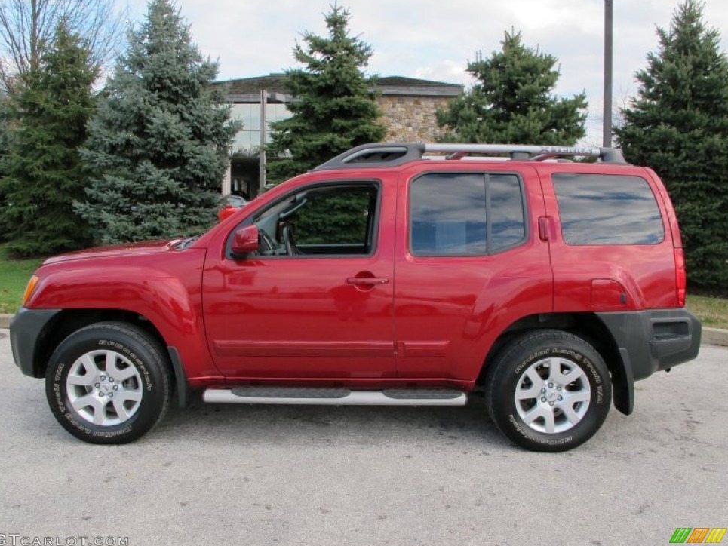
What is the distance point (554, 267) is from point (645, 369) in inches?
36.2

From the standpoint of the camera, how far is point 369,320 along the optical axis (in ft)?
12.3

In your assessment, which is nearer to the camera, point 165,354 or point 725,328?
point 165,354

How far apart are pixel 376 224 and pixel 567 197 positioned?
1306mm

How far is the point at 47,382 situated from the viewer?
12.7 feet

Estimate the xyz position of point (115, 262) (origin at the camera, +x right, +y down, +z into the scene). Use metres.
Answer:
(-1.67, -0.07, 3.88)

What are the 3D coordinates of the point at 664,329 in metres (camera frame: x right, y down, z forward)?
(1.99, 0.38, 3.85)

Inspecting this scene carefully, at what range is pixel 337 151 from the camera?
423 inches

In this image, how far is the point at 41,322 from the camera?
3.92 m

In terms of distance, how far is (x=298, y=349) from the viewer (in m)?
3.81

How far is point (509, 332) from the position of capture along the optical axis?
4012 millimetres

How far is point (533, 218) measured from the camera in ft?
12.6

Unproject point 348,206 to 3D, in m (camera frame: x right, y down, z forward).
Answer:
(-0.27, -1.12, 9.71)

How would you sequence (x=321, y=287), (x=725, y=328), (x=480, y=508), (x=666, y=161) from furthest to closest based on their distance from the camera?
(x=666, y=161) → (x=725, y=328) → (x=321, y=287) → (x=480, y=508)

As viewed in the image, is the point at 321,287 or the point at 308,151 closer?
the point at 321,287

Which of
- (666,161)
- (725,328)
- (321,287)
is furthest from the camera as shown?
(666,161)

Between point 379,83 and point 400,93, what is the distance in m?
1.81

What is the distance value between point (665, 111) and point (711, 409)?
686 cm

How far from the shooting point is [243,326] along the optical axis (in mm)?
3793

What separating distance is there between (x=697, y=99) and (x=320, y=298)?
9.19 meters

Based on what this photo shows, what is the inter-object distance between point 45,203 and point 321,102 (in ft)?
26.7

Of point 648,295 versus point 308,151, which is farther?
point 308,151

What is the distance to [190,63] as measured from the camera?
1167 centimetres
